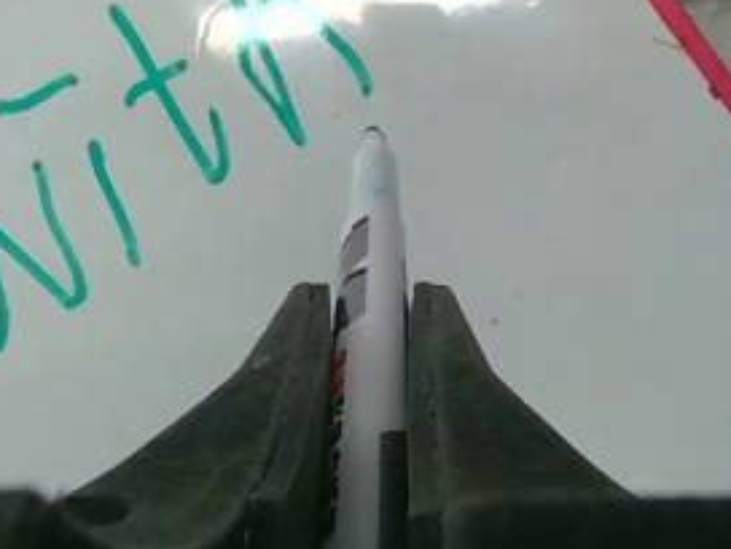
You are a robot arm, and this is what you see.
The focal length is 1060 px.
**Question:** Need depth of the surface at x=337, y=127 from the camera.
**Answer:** about 262 mm

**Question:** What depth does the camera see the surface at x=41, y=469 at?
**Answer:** about 282 mm

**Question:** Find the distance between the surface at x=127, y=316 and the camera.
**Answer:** about 273 mm

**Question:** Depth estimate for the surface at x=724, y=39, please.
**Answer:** about 362 mm

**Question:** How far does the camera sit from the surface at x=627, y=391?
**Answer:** about 276 mm

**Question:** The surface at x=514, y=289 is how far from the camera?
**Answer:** about 270 mm

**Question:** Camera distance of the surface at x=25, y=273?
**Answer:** about 271 mm

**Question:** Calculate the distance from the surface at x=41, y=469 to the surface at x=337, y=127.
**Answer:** about 117 mm

